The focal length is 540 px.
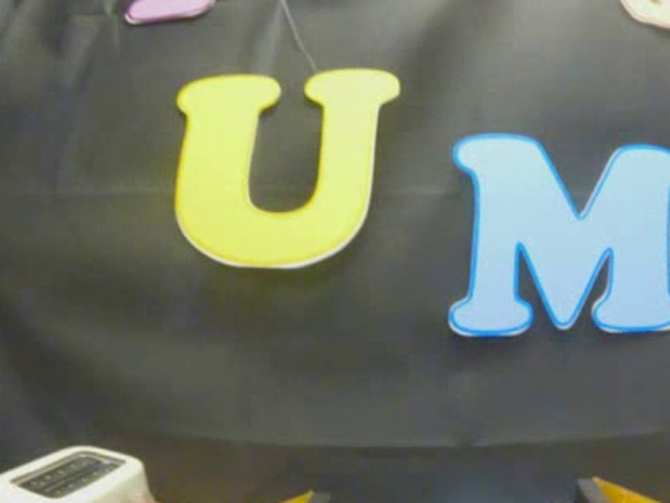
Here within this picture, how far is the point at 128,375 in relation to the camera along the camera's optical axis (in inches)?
32.23

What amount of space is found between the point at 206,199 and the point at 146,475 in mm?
542

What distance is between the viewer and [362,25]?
848 millimetres

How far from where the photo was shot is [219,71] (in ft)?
2.855

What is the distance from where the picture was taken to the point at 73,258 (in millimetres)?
849

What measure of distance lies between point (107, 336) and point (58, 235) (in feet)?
0.726

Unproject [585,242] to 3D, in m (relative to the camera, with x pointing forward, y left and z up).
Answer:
(0.732, -0.377, 0.017)

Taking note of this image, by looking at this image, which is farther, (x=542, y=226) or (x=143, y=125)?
(x=143, y=125)

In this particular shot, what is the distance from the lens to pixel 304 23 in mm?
864

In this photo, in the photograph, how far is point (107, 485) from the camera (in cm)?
53.5

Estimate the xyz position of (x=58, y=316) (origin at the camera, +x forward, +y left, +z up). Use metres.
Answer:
(0.843, 0.500, -0.124)

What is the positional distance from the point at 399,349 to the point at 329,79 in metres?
0.501

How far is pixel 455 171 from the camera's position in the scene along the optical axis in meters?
0.786

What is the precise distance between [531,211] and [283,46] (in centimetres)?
53.0

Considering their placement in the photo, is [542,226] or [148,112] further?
[148,112]

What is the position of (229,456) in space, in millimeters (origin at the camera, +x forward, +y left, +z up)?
(783, 183, -368)

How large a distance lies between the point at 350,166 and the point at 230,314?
31.6cm

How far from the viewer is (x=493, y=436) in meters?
0.715

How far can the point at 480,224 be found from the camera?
0.760 metres

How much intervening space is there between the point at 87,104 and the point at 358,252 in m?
0.615

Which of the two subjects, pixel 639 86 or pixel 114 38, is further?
pixel 114 38
